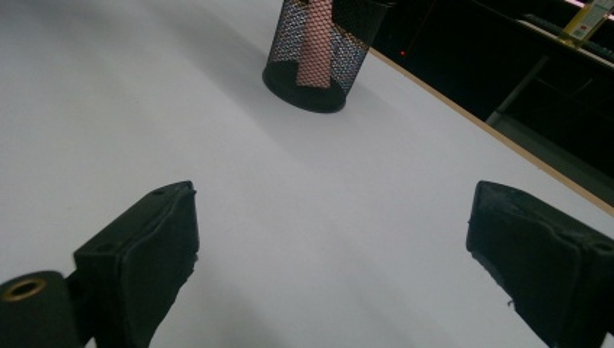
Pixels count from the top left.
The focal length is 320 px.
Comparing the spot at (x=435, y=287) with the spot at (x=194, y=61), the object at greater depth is the spot at (x=194, y=61).
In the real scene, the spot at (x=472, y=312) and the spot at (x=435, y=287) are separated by 0.02 m, point to point.
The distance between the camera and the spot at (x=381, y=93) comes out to 0.36 m.
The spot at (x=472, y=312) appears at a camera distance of 0.17 m.
